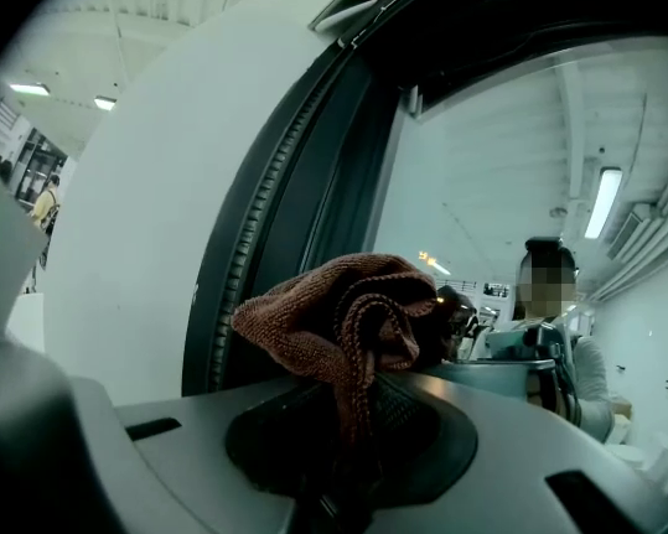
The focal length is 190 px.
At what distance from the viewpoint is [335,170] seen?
0.286 metres

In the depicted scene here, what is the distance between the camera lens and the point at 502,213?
188.1 cm

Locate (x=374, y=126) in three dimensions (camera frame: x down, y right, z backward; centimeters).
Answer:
(-28.3, 7.5, -32.4)

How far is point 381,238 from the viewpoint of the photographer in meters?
0.344

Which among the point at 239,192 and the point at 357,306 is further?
the point at 239,192

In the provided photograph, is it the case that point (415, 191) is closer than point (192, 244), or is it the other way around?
point (192, 244)

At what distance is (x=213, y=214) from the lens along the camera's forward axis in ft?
0.782

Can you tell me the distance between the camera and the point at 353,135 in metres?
0.299

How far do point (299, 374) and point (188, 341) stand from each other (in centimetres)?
23.8

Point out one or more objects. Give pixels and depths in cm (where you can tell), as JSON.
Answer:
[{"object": "bunched reddish-brown cloth", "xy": [338, 319], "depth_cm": 8.5}, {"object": "window glass", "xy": [505, 198]}]

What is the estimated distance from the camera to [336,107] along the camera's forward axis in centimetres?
27.8

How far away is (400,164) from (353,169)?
0.154 meters

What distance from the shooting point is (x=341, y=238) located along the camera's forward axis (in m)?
0.297

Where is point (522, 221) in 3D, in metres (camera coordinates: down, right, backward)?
(-0.664, 2.482, -1.755)

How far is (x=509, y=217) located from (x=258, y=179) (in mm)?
2969

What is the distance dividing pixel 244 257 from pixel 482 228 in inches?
129.81

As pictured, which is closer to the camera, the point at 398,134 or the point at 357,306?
the point at 357,306

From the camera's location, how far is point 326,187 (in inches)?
10.99
